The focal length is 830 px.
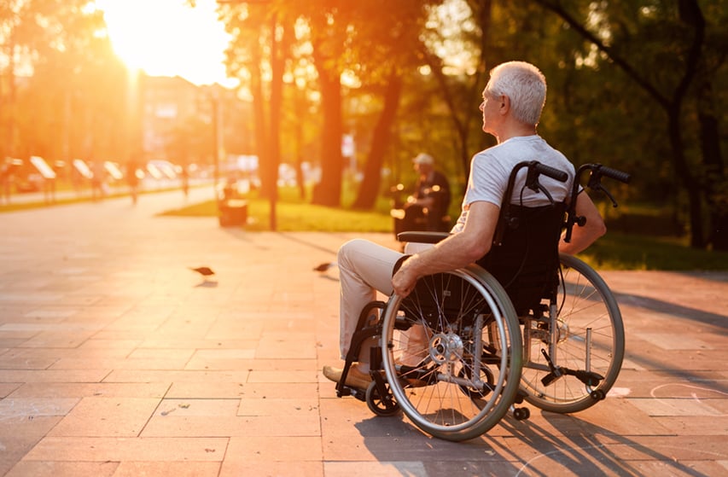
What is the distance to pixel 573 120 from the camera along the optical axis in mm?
19391

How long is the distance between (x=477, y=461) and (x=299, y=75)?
107 feet

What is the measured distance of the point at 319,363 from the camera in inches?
205

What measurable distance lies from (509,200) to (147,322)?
3881 mm

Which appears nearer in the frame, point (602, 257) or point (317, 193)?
point (602, 257)

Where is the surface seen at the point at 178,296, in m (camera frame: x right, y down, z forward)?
(-1.76, 0.55, 7.90)

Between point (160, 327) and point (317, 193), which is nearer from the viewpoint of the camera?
point (160, 327)

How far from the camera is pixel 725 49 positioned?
14391mm

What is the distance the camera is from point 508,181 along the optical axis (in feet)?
11.4

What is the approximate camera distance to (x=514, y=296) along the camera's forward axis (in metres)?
3.67

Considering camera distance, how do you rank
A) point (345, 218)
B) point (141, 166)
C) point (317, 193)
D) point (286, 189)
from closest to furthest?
point (345, 218)
point (317, 193)
point (286, 189)
point (141, 166)

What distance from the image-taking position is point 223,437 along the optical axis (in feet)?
12.1

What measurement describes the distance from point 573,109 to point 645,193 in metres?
13.0

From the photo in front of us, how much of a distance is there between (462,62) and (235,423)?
21.4 meters

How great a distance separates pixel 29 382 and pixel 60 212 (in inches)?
745

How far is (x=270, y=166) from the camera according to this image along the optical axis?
56.0 ft

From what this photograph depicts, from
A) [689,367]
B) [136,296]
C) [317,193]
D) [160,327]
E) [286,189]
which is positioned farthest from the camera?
[286,189]

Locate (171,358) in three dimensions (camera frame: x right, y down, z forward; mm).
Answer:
(-1215, 761, 5262)

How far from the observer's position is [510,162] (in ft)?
11.6

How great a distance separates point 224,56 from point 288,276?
16468 millimetres

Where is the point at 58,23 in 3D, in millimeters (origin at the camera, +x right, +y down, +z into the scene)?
(-18478, -13007, 50312)

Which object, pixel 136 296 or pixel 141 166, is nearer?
pixel 136 296

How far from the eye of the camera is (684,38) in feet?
46.6
